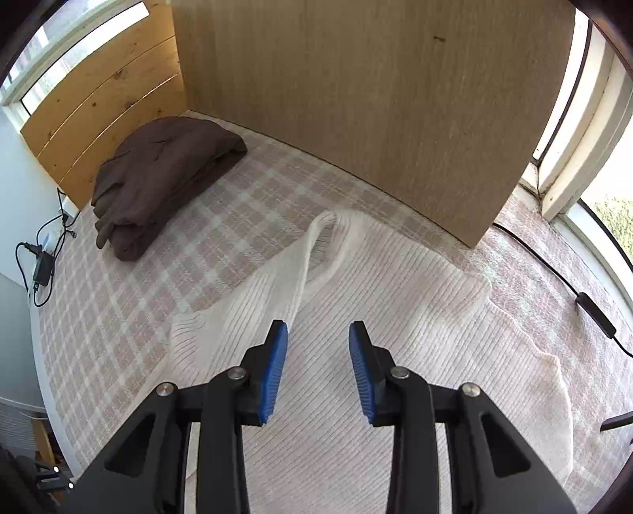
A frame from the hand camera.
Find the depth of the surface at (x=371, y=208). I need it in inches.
That's 9.0 inches.
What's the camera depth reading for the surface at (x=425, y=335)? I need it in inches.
The surface at (x=425, y=335) sits about 6.6 inches away.
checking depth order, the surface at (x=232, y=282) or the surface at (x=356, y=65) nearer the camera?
The surface at (x=356, y=65) is in front.
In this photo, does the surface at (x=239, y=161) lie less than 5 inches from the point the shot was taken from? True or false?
false
